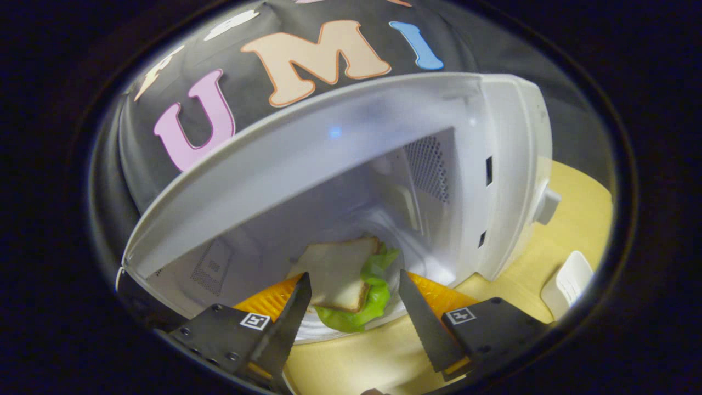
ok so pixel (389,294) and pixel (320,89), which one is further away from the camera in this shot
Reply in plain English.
Pixel (320,89) is further away.
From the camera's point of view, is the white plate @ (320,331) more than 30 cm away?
No
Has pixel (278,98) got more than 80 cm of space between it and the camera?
No
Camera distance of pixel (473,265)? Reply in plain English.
It's 15.2 cm away.
